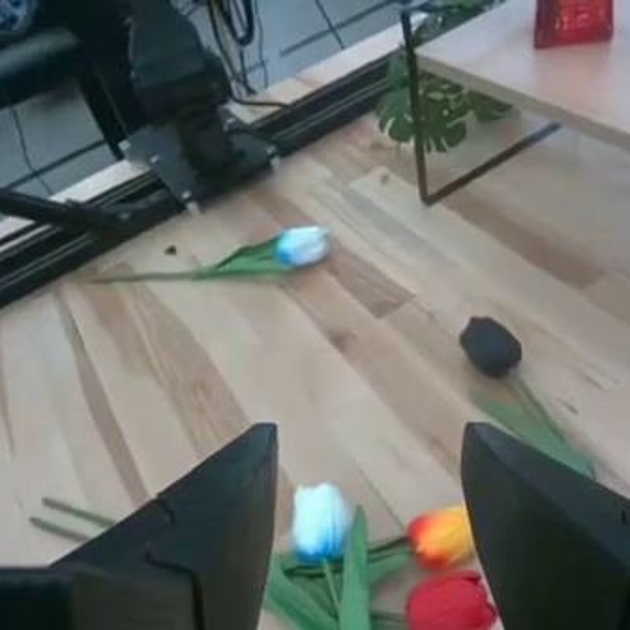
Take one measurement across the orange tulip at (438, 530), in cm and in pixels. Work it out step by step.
Real size ~ 3.0 cm
Edges: (434, 510), (447, 565)
Apparent size = sqrt((447 - 434)**2 + (565 - 510)**2) = 57 px
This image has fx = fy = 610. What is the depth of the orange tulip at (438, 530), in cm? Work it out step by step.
Depth = focal length * real size / apparent size = 610 * 3.0 / 57 = 32.1 cm
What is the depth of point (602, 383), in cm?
41.0
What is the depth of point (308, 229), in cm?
55.0
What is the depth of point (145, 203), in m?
0.661
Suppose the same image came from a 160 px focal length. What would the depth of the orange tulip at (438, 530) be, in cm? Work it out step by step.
Depth = focal length * real size / apparent size = 160 * 3.0 / 57 = 8.4 cm
